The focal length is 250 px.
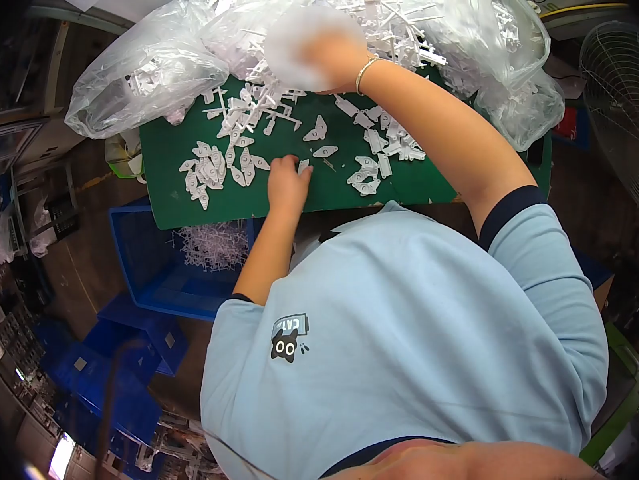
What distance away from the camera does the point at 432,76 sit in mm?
440

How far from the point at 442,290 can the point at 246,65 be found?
0.483 m

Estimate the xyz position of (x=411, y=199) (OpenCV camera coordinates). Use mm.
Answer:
(216, -96, 546)

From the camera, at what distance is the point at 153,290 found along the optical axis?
1.135 metres

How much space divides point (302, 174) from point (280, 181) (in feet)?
0.175

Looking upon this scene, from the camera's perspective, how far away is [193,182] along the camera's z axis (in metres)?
0.529

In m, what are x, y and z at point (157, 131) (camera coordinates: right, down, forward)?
(-0.421, -0.275, 0.483)

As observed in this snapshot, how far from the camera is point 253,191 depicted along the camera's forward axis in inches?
21.46

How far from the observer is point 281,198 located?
0.432 meters

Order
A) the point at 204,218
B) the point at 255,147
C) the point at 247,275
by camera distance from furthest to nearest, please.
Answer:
the point at 204,218, the point at 255,147, the point at 247,275

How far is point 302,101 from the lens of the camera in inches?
18.05

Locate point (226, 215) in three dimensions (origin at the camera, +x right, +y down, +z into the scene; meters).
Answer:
(-0.228, -0.058, 0.566)

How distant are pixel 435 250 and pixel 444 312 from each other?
59mm

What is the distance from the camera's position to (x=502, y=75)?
10.60 inches

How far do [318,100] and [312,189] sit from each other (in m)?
0.202

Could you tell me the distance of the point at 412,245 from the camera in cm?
22.3

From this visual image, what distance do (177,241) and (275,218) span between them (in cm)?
131.9

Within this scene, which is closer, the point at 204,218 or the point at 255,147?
the point at 255,147

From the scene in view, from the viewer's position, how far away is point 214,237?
106.1cm

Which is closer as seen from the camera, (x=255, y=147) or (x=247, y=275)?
(x=247, y=275)

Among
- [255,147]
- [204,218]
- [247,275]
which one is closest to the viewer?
[247,275]

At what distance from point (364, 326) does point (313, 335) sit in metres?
0.050
